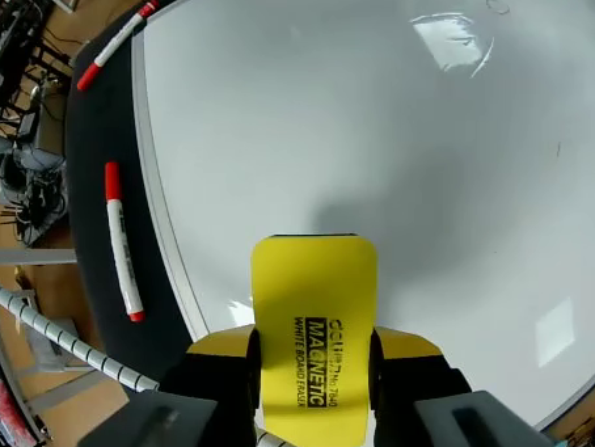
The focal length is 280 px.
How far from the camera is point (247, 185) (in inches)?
7.63

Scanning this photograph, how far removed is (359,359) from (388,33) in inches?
9.24

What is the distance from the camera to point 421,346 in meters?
0.081

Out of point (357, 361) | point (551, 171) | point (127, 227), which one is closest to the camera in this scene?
point (357, 361)

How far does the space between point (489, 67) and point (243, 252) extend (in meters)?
0.255

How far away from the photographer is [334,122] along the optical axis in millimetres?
186

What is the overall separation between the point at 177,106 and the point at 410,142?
19.2 cm

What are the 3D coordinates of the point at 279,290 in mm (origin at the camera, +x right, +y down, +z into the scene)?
(-6, 24, 97)

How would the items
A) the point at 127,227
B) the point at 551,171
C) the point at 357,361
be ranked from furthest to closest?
the point at 127,227, the point at 551,171, the point at 357,361

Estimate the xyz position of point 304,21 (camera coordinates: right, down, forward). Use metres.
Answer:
(0.003, -0.176, 0.195)

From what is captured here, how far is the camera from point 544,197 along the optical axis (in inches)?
6.12

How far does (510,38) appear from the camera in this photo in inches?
6.38

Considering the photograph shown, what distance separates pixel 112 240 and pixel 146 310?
68 mm

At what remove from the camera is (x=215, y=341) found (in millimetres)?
87

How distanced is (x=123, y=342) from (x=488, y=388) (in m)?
0.329

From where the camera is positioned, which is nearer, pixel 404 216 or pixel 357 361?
pixel 357 361

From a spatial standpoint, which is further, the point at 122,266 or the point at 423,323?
the point at 122,266

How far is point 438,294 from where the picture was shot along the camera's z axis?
16.8 cm

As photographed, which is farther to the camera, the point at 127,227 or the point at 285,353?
the point at 127,227

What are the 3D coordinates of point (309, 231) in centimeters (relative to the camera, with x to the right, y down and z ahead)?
(0.8, 0.5, 18.5)

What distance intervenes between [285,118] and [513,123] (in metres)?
0.186

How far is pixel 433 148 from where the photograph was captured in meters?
0.174

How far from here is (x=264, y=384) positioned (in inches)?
3.80
